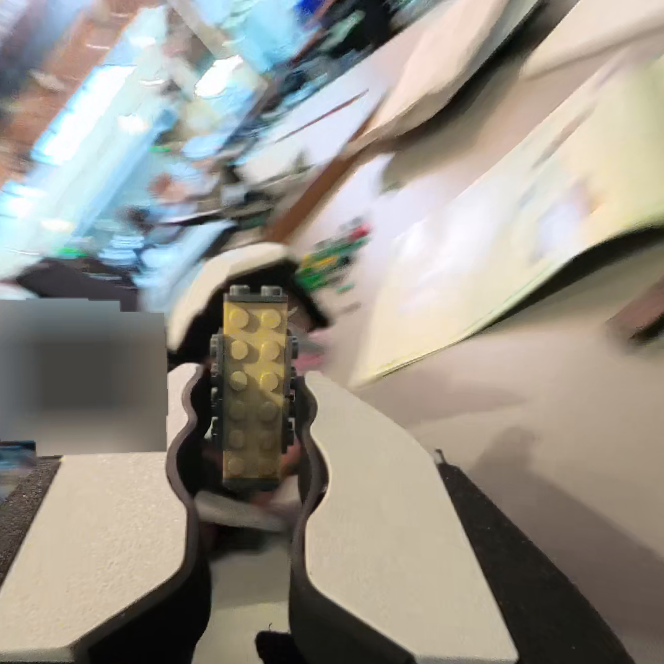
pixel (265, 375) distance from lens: 5.0 in.
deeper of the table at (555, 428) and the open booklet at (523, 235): The open booklet.
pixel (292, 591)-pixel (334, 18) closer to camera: Pixel (292, 591).
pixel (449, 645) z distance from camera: 2.4 in.
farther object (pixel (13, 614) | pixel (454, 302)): Pixel (454, 302).
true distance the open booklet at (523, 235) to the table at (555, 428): 5.2 in.
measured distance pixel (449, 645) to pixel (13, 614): 2.2 in.
